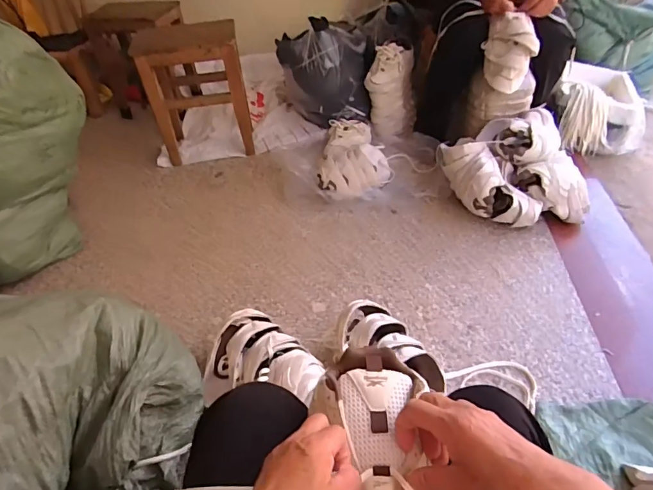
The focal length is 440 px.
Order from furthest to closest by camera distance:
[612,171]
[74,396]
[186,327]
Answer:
[612,171], [186,327], [74,396]

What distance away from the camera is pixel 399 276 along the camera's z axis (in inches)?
45.42

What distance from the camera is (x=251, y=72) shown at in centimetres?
189.2

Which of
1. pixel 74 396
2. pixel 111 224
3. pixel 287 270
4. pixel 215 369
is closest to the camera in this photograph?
pixel 74 396

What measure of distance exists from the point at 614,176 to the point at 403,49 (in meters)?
0.867

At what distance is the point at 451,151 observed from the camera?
1286 mm

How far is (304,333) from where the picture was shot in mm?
1038

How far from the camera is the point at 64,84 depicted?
1.092 meters

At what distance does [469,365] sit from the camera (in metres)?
0.957

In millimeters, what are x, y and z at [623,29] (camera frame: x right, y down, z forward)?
(1127, -817, 1677)

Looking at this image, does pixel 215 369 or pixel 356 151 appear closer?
pixel 215 369

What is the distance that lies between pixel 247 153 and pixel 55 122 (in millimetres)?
683

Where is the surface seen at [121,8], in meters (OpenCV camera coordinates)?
(-0.838, -0.967, 1.805)

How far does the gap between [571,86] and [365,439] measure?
157.3 centimetres

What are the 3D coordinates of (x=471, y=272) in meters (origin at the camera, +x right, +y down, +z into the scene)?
(0.380, 0.073, 1.159)

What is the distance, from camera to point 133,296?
113.3cm

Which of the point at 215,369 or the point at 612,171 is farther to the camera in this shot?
the point at 612,171

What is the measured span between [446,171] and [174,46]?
2.993 feet

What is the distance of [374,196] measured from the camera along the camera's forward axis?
4.471 feet

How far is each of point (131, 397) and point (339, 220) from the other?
0.768m

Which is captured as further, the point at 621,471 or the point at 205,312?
the point at 205,312

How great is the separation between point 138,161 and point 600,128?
167.2cm

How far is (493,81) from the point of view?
1267 millimetres
